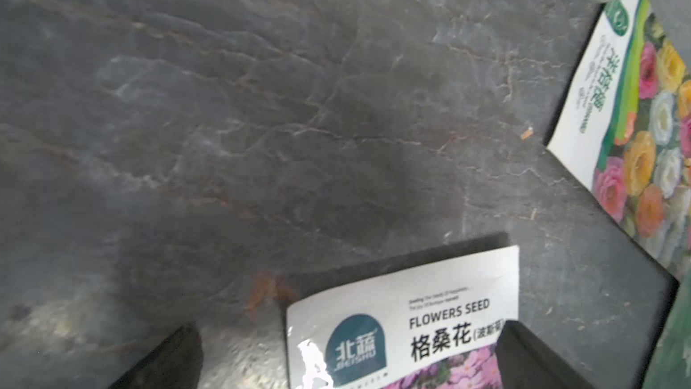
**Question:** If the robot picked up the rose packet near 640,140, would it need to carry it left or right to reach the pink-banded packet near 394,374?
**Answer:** Left.

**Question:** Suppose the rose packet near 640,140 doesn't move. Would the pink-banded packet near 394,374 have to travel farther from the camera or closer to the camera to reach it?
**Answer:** Farther.

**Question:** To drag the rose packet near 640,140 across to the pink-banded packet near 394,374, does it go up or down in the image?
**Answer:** Down.

